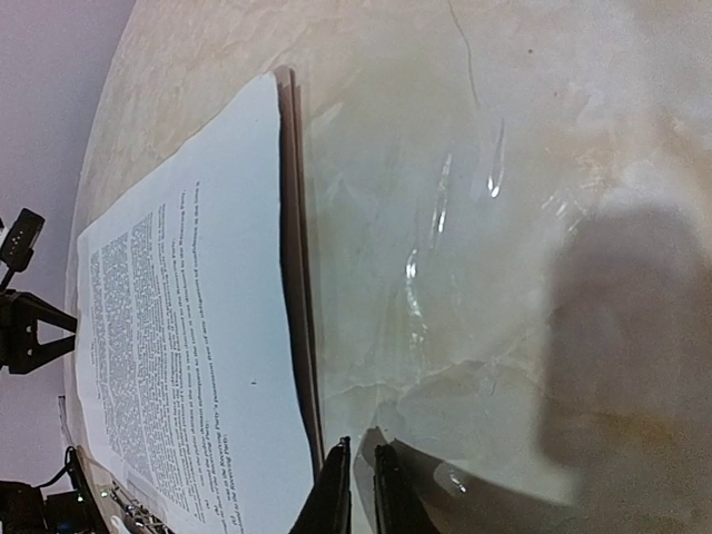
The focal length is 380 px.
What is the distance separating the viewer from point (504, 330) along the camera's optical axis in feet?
0.261

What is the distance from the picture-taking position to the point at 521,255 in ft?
0.256

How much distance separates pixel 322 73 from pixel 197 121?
0.090 m

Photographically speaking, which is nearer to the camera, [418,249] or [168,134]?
[418,249]

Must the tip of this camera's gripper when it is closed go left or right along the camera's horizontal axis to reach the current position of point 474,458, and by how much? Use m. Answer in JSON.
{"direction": "right", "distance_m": 0.027}

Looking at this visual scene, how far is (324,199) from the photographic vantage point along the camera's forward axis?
0.379 ft

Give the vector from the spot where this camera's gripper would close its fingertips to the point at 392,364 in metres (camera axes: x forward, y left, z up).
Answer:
(0.004, -0.008, 0.027)

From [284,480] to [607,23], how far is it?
0.549 feet

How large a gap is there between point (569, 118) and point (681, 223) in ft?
0.110

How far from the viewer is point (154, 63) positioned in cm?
24.1

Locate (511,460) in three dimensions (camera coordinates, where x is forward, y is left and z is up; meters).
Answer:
(0.075, -0.036, -0.045)

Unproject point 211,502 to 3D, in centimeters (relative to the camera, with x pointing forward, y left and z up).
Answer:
(14.8, 7.0, -11.3)

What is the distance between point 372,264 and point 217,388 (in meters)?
0.090

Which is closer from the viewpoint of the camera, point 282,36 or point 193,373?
point 282,36

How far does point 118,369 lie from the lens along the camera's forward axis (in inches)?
8.84

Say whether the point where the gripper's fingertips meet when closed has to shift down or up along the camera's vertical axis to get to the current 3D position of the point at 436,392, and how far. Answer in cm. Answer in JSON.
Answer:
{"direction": "up", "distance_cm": 2.2}

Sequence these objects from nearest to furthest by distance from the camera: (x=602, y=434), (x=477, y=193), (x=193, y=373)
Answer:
1. (x=602, y=434)
2. (x=477, y=193)
3. (x=193, y=373)

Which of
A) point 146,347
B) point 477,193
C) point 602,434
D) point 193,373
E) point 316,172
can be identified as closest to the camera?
point 602,434

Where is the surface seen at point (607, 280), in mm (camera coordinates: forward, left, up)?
(66, -51, -3)

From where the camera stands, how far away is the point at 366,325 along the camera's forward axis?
103 millimetres

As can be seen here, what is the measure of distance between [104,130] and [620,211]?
43.9 cm

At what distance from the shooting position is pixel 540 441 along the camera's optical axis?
0.072 meters

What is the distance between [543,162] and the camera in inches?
2.96

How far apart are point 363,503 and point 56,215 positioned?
1.775 feet

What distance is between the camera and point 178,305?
0.548ft

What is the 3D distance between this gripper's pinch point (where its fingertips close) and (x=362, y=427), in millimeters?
11

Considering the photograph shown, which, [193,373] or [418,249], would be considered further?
[193,373]
